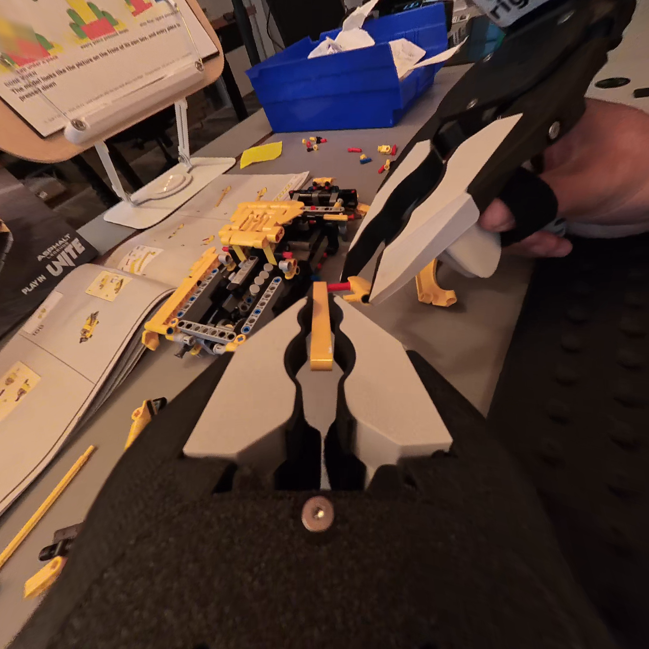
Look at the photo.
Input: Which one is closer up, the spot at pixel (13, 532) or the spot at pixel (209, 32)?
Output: The spot at pixel (13, 532).
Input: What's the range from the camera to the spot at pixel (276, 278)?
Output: About 21.4 cm.
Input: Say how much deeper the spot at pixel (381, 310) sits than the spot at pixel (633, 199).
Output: About 8.1 cm.
